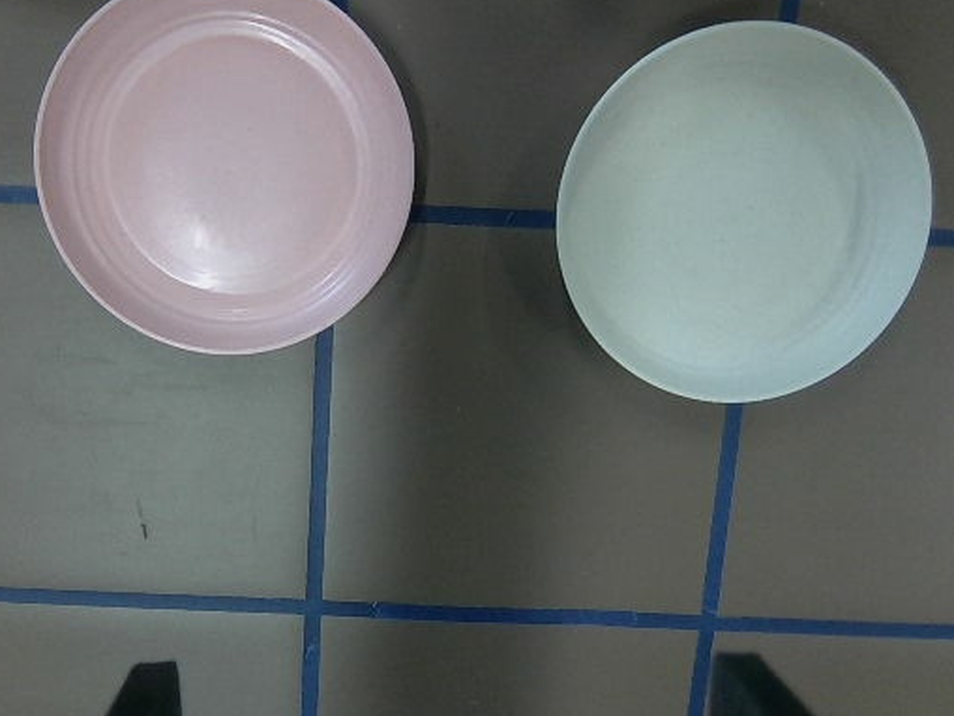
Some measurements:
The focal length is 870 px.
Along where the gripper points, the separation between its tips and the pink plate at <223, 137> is 33 cm.
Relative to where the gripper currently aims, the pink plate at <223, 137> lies 10 cm to the left and 15 cm up.
